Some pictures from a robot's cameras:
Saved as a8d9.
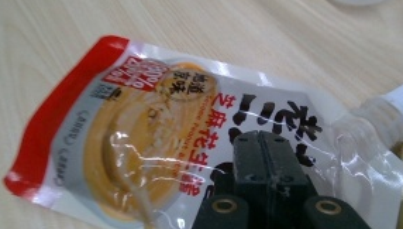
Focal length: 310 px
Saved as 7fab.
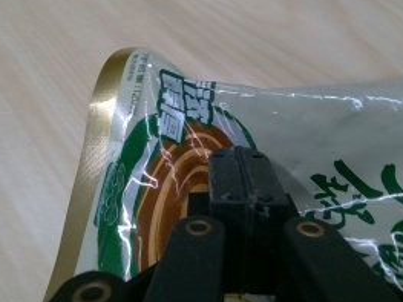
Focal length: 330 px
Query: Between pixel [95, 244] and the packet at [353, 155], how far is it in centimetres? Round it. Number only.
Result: 8
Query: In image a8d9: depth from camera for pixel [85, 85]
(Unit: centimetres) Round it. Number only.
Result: 15
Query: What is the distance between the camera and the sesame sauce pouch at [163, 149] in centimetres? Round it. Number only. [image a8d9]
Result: 13
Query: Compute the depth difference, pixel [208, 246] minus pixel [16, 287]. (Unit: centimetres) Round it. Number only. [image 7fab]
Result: -5
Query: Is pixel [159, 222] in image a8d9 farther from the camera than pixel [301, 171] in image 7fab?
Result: Yes
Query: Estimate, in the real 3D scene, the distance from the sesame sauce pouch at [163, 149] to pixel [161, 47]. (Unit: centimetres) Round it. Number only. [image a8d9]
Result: 7
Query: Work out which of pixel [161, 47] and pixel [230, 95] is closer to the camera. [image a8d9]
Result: pixel [230, 95]
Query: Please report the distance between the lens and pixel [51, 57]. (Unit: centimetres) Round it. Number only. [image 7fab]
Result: 15
